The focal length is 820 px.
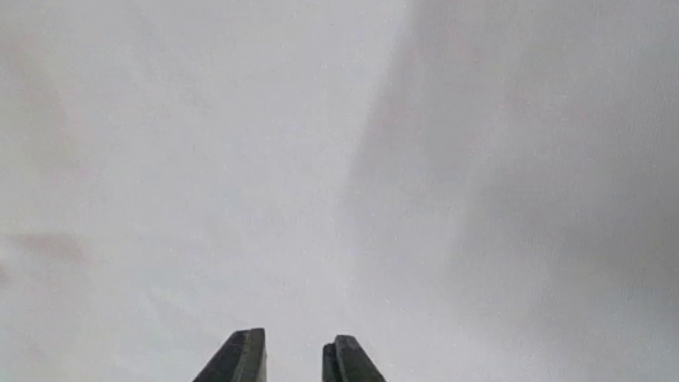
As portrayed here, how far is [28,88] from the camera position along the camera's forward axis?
0.249 metres

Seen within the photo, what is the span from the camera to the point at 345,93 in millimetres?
187

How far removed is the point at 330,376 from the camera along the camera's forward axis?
11.8 centimetres

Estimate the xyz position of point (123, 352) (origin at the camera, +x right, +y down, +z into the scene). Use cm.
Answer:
(-7.1, 5.3, 26.4)

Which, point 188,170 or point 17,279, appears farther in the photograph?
point 17,279

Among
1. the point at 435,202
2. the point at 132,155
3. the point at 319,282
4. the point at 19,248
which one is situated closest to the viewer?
the point at 435,202

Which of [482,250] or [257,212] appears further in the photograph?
[257,212]

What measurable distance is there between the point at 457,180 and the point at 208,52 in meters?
0.072

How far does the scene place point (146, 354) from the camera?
257 millimetres

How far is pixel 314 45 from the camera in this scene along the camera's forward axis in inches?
7.38

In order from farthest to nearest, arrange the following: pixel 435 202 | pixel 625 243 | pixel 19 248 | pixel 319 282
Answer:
pixel 19 248
pixel 319 282
pixel 435 202
pixel 625 243

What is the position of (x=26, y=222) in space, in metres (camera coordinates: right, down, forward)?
(-0.106, 0.011, 0.271)

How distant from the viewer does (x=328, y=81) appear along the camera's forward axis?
0.189m

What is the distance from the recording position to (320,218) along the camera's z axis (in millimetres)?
201

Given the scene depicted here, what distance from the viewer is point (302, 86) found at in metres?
0.192

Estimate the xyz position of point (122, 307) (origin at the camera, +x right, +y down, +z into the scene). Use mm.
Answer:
(-69, 37, 256)

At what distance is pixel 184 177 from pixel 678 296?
12.7cm

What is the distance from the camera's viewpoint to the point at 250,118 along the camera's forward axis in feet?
0.670

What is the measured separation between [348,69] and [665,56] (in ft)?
0.217

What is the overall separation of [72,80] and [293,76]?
0.080 m

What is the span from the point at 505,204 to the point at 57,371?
0.623ft

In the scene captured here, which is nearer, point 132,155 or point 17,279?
point 132,155
